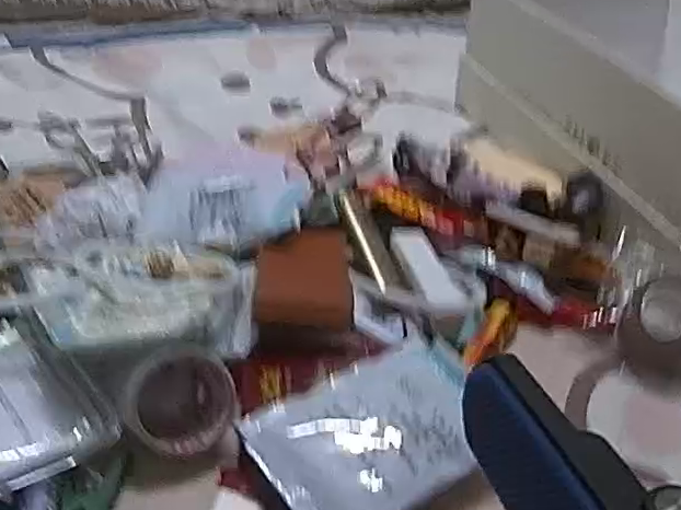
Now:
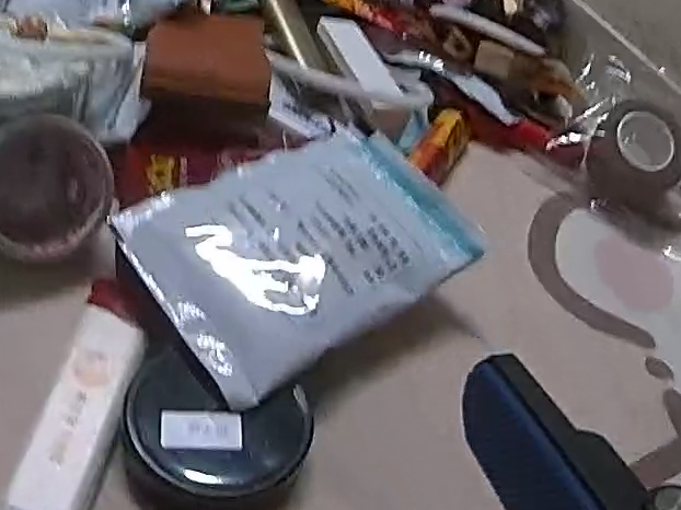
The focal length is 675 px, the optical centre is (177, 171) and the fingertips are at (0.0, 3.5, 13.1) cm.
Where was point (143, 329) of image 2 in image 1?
[262, 504]
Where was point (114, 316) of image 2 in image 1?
[240, 496]
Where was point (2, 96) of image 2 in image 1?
[150, 336]
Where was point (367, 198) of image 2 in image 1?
[430, 397]
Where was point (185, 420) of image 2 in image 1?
out of view
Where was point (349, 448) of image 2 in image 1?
out of view
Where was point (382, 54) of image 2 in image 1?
[444, 255]
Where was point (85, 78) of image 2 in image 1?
[209, 311]
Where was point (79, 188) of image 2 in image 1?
[206, 393]
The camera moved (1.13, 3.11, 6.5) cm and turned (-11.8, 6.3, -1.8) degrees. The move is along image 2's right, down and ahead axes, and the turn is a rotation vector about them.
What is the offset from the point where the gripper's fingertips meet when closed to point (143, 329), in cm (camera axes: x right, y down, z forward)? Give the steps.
Match in image 1: (262, 504)
Lens distortion: too large to triangulate
Depth by eye ≈ 18.5 cm
Right of the camera = (x − centre x) × depth / focal length = (143 − 177) × 18.5 / 675 = -0.9 cm
Down from the camera = (y − centre y) × depth / focal length = (329 − 171) × 18.5 / 675 = 4.3 cm
From the fingertips = (right, down, depth) − fingertips = (-0.9, 4.3, 18.5) − (0.0, 3.5, 13.1) = (-0.9, 0.8, 5.4) cm
Would the fingertips close on that exact spot? no
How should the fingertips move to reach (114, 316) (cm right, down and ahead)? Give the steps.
Match in image 1: (240, 496)
Lens distortion: too large to triangulate
Depth by eye ≈ 18.7 cm
Right of the camera = (x − centre x) × depth / focal length = (114 − 177) × 18.7 / 675 = -1.7 cm
Down from the camera = (y − centre y) × depth / focal length = (316 − 171) × 18.7 / 675 = 4.0 cm
From the fingertips = (right, down, depth) − fingertips = (-1.7, 4.0, 18.7) − (0.0, 3.5, 13.1) = (-1.7, 0.5, 5.6) cm
Would the fingertips close on that exact spot? no
